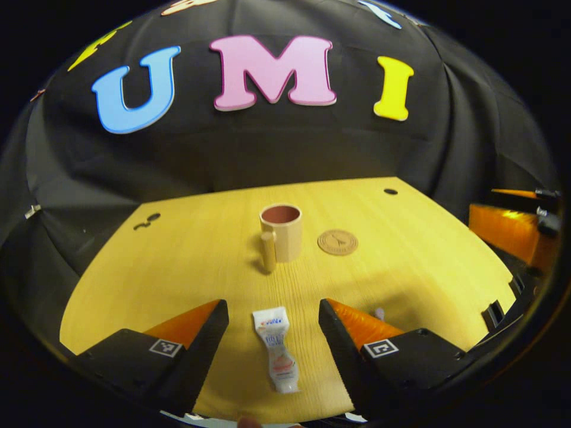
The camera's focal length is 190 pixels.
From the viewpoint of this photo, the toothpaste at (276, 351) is 195 mm away.
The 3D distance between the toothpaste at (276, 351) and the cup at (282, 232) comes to 216 mm.
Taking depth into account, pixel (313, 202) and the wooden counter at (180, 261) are 407 mm apart.
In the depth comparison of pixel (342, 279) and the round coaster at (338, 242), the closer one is pixel (342, 279).
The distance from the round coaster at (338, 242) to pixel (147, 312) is 429 mm.
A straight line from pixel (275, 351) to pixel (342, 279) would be 184 mm long.
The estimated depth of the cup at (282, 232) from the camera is 319 mm.
